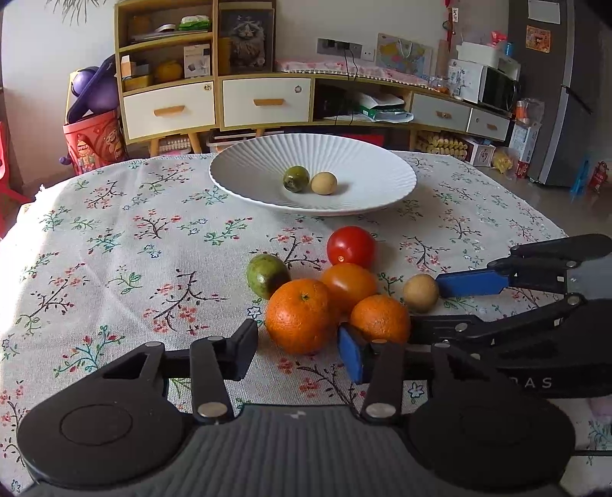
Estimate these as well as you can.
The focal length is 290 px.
The red bucket seen at 95,141 is at a depth of 83.6 cm.
Along the camera's viewing axis, the red tomato seen at 350,247 is 19.4 cm out.
The green fruit seen at 295,179 has a depth from the camera of 28.2 cm.
